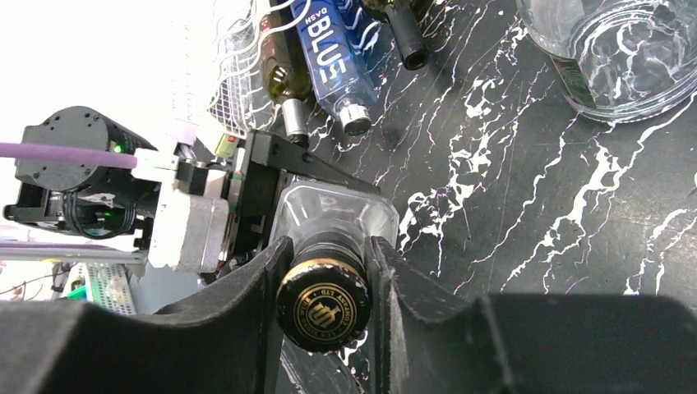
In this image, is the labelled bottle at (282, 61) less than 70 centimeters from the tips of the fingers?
yes

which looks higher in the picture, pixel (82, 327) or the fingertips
In the picture, the fingertips appear higher than pixel (82, 327).

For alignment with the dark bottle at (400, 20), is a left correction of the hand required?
no

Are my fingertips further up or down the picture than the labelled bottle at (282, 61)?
The fingertips are further down in the picture.

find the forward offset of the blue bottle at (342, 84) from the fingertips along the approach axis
Roughly 27.2 centimeters.

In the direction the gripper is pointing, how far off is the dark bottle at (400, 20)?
Something like 30.2 centimeters.

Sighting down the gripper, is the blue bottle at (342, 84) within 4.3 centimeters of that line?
no

